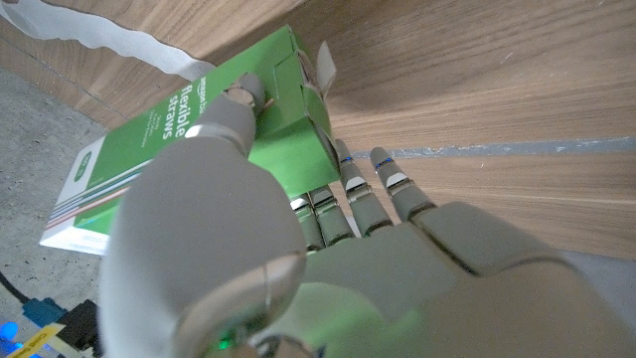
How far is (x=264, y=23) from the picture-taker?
0.650ft

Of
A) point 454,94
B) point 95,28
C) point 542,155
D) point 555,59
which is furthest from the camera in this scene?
point 95,28

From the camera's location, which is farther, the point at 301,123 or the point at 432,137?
the point at 432,137

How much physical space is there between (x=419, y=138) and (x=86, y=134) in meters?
0.876

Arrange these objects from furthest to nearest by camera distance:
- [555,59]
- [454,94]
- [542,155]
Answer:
[542,155] > [454,94] > [555,59]

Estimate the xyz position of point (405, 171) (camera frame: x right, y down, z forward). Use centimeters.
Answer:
(13.4, -1.8, 32.1)

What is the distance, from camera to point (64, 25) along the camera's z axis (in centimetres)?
30.1

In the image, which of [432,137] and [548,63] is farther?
[432,137]

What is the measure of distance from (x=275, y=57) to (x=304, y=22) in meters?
0.086

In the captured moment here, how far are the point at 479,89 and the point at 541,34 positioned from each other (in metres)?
0.046

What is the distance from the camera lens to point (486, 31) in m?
0.148

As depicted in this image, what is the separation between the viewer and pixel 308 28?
188 mm

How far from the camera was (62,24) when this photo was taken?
0.301 meters

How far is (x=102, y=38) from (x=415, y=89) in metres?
0.399

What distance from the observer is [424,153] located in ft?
0.899

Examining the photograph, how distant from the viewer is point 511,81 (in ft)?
0.554

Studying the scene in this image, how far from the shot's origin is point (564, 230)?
0.310 m

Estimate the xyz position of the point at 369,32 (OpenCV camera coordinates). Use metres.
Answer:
(0.044, -0.110, 0.174)

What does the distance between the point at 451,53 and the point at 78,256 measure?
3.125 feet

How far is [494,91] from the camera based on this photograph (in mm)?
181

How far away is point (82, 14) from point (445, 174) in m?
0.490

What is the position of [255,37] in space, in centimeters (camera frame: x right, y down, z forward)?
(-5.5, -13.1, 21.3)
